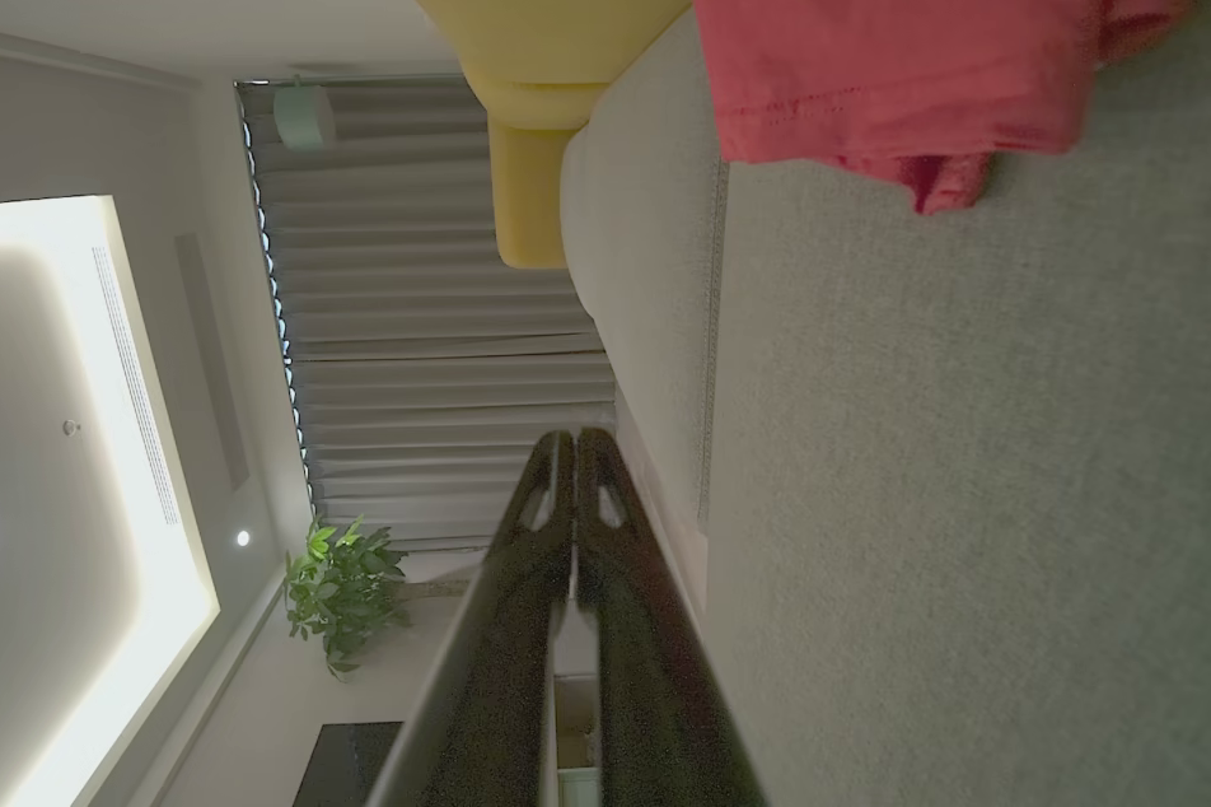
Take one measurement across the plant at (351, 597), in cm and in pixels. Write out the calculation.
Physical size: about 57.8 cm
Opposite edges: (287, 602), (397, 594)
Size in pixels = sqrt((397 - 287)^2 + (602 - 594)^2) = 110 px
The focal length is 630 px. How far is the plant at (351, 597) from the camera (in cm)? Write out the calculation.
Depth = focal length * physical size / size in pixels = 630 * 57.8 / 110 = 331.0 cm
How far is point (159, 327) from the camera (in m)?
3.035
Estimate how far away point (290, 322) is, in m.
3.739
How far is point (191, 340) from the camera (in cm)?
331.3
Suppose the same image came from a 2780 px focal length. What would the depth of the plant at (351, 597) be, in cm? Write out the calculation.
Depth = focal length * physical size / size in pixels = 2780 * 57.8 / 110 = 1460.8 cm
